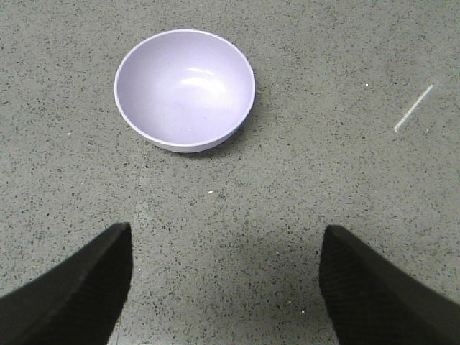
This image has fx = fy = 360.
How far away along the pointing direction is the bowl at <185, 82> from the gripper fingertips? It's 0.30 m.
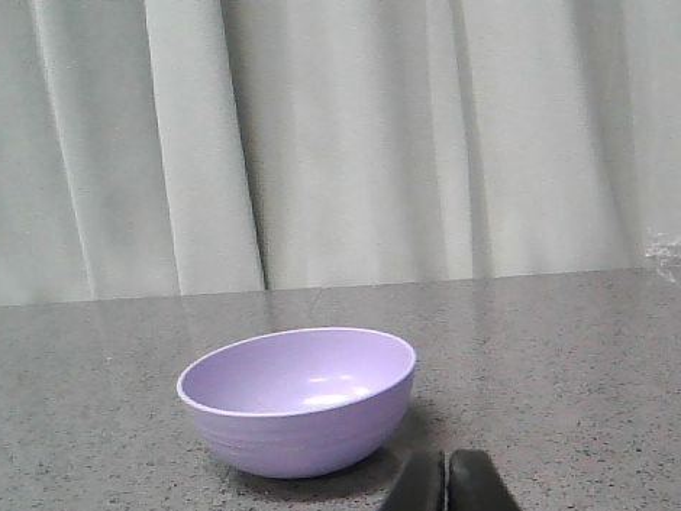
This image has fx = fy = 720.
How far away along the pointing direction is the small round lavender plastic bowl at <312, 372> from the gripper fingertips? It's 0.33 m.
